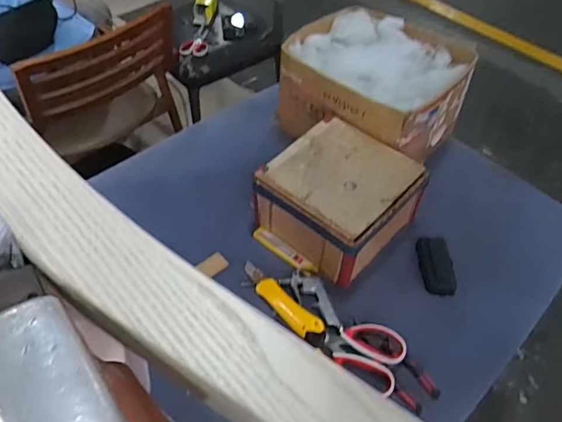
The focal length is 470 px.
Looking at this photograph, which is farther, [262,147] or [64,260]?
[262,147]

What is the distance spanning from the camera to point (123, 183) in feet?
3.056

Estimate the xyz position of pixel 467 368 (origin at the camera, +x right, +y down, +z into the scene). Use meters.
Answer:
(0.335, 0.284, 0.865)

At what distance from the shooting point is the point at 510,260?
1.050 meters

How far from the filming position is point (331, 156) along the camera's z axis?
0.833 metres

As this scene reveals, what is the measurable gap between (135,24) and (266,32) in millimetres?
769

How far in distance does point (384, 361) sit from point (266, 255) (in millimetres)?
264

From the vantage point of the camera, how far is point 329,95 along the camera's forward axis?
34.96 inches

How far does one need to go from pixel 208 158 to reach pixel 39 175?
74.7cm

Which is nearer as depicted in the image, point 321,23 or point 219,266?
point 219,266

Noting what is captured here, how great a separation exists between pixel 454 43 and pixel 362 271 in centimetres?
49.8

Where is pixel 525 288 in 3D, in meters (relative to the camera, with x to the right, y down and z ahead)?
(0.486, 0.154, 0.959)

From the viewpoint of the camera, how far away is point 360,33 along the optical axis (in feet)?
3.216

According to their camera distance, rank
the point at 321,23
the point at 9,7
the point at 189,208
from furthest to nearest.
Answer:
the point at 9,7 > the point at 321,23 > the point at 189,208

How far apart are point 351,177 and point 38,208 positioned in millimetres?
616

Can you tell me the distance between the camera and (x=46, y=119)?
1.264 metres

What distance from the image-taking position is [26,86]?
1.148 m

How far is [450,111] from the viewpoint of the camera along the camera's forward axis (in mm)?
959

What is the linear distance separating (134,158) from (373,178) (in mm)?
514

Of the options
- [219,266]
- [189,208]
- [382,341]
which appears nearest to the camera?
[382,341]

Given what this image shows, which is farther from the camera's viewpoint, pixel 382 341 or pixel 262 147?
pixel 262 147

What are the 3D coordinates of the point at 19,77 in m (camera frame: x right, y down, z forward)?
(-0.637, -0.323, 1.131)

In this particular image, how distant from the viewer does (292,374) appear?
20.8 cm
